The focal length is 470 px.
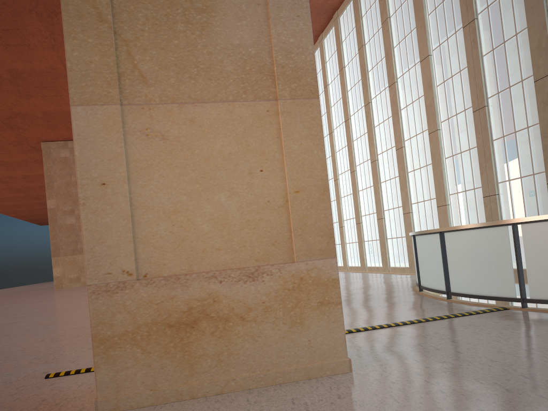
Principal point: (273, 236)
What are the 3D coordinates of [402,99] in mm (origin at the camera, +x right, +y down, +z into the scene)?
(6757, -7238, 24967)

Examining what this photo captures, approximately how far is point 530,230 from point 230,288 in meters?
6.30

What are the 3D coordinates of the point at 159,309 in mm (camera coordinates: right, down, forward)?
(-1341, 847, 5531)

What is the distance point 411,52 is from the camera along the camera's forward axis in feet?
77.7

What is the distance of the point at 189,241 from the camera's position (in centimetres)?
568

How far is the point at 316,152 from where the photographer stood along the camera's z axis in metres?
6.07

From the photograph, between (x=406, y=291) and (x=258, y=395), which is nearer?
(x=258, y=395)

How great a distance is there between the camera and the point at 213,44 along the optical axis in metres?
5.88

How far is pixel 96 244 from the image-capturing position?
213 inches

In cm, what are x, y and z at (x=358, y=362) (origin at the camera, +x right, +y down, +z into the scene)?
(115, 171, 642)

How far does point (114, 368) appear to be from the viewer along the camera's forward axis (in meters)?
5.38

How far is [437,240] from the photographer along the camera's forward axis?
11.9 meters

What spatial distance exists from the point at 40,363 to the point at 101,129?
17.8ft

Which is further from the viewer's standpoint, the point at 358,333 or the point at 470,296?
the point at 470,296

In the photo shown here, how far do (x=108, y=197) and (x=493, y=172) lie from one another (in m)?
16.8

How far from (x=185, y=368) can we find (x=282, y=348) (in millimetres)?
1186

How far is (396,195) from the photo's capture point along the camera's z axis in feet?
87.0

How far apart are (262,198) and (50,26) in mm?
30753

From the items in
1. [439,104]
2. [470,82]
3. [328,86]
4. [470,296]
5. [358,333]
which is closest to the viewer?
[358,333]

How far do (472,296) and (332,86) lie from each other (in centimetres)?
2668

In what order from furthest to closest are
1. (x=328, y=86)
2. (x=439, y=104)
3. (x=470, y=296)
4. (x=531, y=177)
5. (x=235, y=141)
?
(x=328, y=86) > (x=439, y=104) > (x=531, y=177) > (x=470, y=296) > (x=235, y=141)

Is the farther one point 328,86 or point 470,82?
point 328,86

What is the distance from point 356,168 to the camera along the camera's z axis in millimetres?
31495
